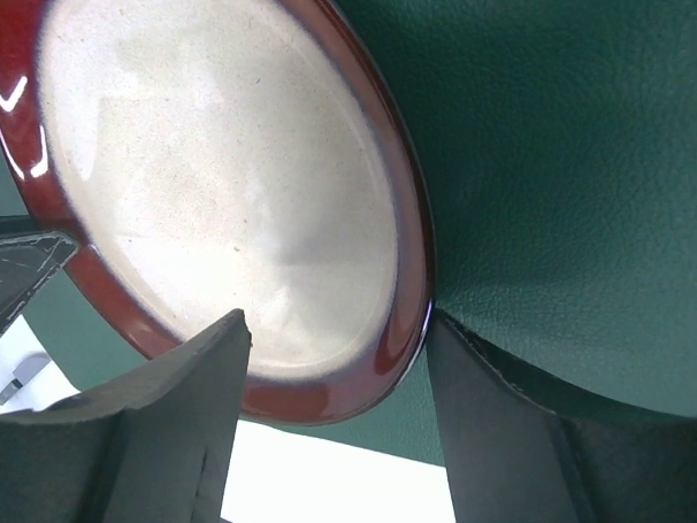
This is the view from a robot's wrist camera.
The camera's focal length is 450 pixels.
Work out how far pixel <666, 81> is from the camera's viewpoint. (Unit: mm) The depth is 100 mm.
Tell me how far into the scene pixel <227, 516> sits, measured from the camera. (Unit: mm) That's 367 mm.
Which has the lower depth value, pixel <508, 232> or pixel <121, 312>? pixel <508, 232>
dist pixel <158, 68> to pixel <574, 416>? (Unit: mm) Roughly 160 mm in a straight line.
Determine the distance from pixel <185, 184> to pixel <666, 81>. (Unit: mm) 156 mm or so.
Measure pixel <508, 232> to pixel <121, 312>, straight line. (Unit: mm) Approximately 202 mm.
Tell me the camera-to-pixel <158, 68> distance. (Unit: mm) About 153 mm from the camera.
